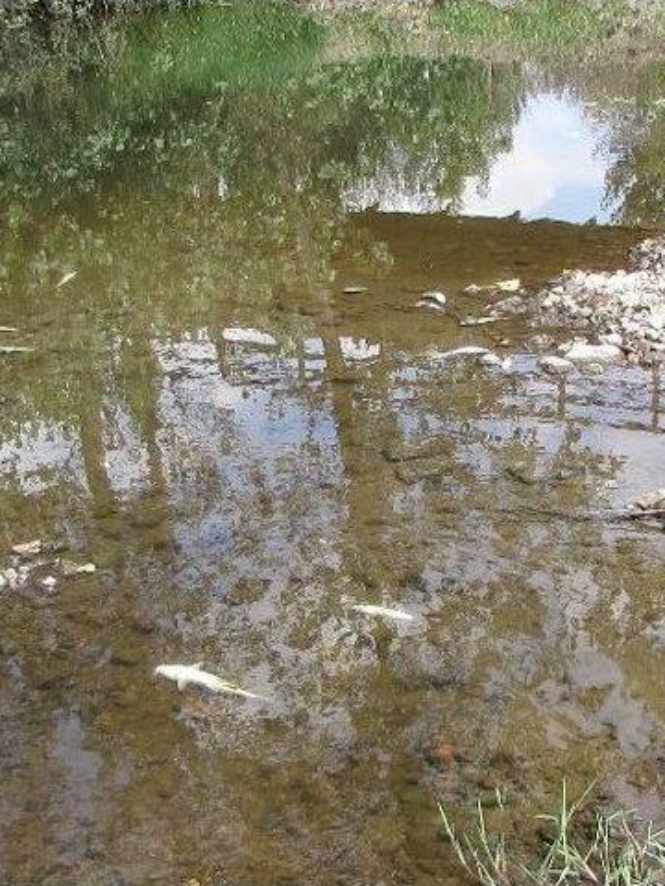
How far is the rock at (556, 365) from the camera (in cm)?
783.2
